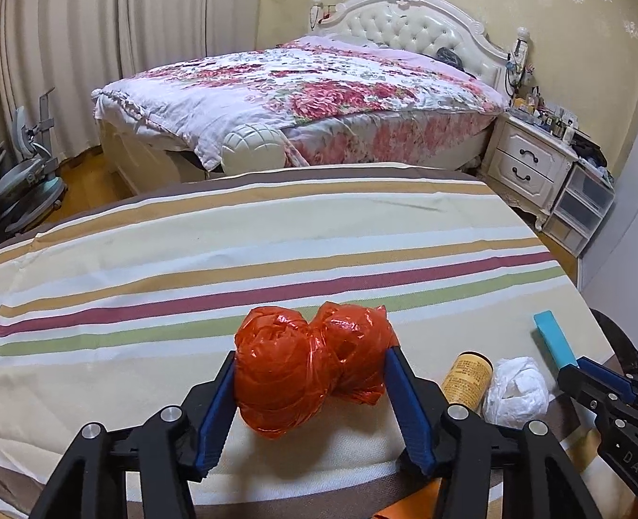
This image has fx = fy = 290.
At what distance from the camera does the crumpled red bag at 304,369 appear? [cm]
9.3 cm

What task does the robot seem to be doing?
Gripping a crumpled plastic bundle

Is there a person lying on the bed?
No, nobody is lying on the bed.

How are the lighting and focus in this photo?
The room is evenly lit and the picture is mostly clear.

